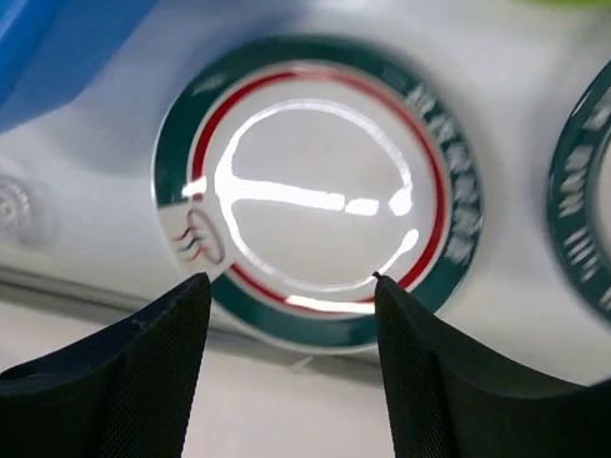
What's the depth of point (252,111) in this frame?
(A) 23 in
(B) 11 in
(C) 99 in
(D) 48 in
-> B
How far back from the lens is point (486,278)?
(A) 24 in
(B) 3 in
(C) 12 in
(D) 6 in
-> C
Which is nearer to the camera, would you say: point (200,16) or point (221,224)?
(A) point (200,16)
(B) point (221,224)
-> A
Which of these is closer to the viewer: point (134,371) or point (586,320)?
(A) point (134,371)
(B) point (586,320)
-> A
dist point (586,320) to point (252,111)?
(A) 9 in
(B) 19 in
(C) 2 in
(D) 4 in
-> A
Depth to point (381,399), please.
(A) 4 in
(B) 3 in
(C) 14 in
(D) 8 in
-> C
